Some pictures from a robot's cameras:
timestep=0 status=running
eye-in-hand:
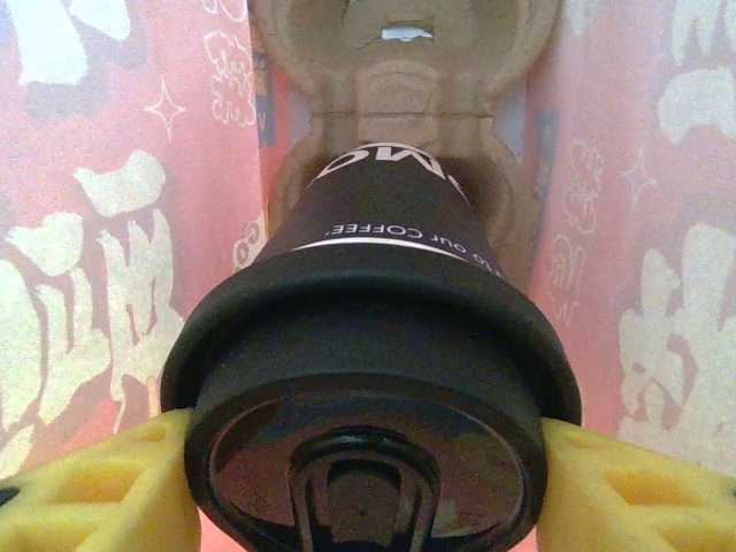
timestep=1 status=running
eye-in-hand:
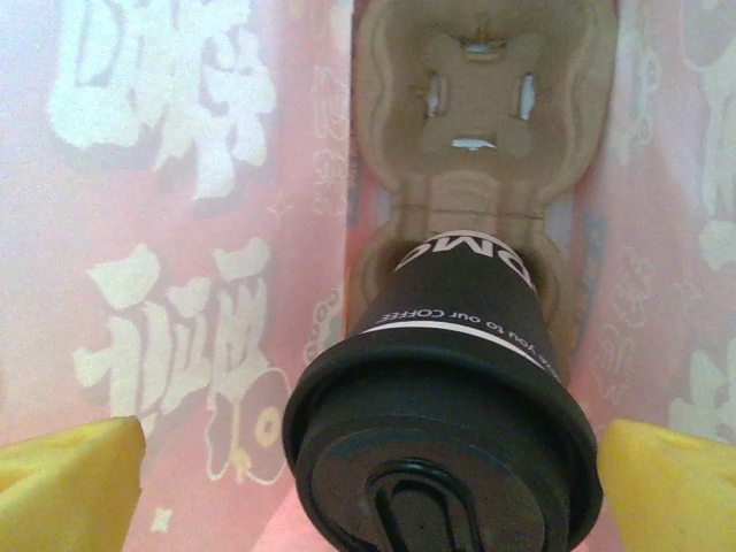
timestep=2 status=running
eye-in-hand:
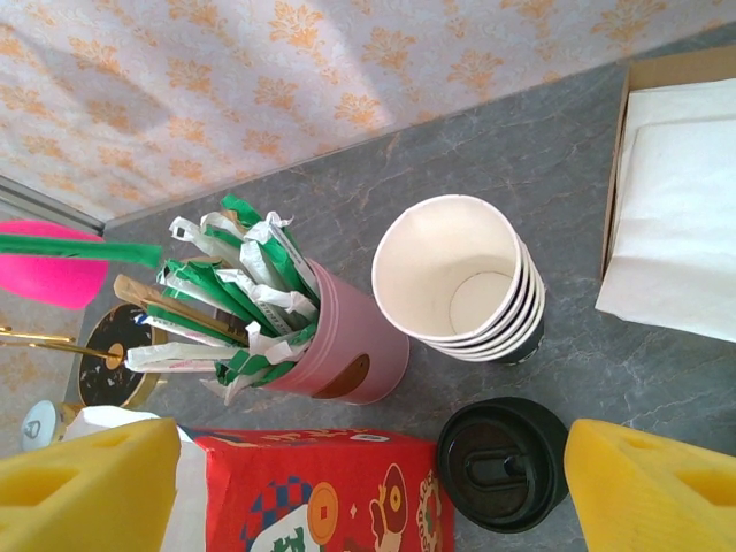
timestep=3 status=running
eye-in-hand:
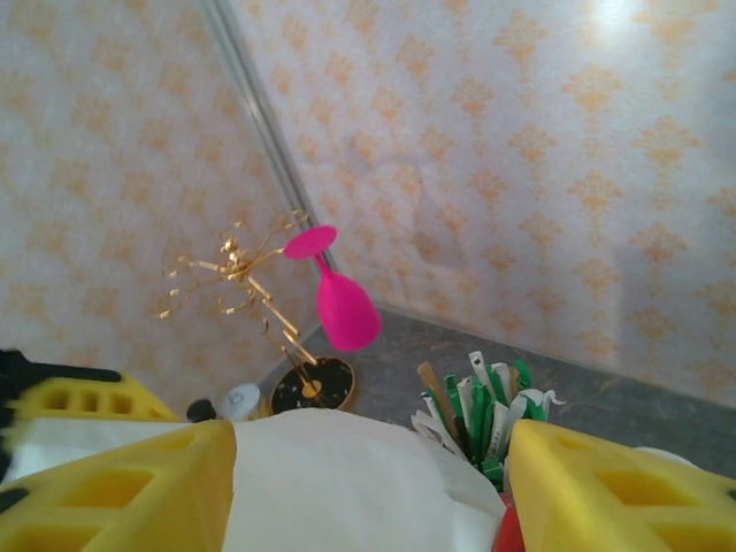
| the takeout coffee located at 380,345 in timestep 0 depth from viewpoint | 3 inches |
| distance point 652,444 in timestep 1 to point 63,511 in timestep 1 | 4 inches |
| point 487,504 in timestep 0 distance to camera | 3 inches |
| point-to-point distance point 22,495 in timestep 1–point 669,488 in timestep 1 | 4 inches |
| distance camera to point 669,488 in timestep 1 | 3 inches |
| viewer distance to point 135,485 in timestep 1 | 4 inches |
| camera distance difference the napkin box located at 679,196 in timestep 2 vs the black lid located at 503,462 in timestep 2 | 2 inches |
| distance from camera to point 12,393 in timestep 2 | 27 inches |
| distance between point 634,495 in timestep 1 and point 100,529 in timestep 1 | 4 inches |
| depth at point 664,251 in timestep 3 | 20 inches |
